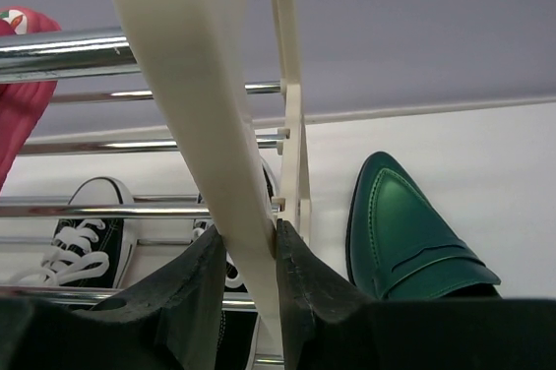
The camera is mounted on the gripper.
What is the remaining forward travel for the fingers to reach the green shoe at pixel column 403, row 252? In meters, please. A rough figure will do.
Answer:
0.09 meters
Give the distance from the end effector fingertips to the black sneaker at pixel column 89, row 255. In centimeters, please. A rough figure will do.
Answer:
24 centimeters
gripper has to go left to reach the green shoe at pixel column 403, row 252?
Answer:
nope
